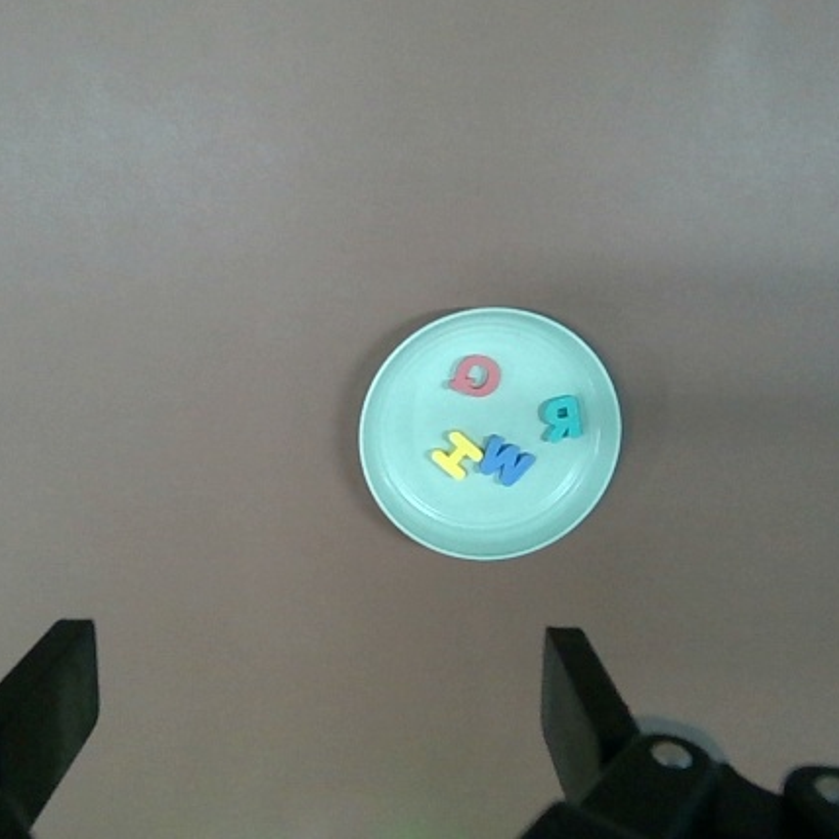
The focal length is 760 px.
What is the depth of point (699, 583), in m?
0.63
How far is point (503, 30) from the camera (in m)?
0.54
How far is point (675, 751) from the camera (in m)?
0.10
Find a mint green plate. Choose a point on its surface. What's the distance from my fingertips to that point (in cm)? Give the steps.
Where the fingertips would meet: pixel (322, 664), depth: about 16.4 cm
Mint green plate: pixel (474, 517), depth: about 60.9 cm
Ahead = object depth - fingertip depth = 60.9 - 16.4 = 44.5 cm
Right of the fingertips: about 9.4 cm
Down from the fingertips: about 5.0 cm
Straight-line distance = sqrt(ahead^2 + right^2 + down^2) = sqrt(44.5^2 + 9.4^2 + 5.0^2) = 45.8 cm
